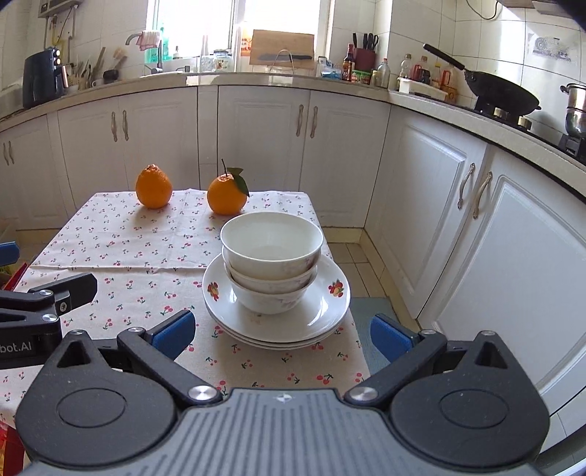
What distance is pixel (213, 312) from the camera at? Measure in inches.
The depth is 11.2 in.
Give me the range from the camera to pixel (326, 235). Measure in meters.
Depth: 1.448 m.
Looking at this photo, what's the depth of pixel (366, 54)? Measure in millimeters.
1197 mm or so.
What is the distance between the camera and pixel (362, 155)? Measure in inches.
Estimated at 46.8 in.
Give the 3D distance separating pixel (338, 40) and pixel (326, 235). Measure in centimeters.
Best guess: 118.1 cm.
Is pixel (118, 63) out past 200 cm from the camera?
no
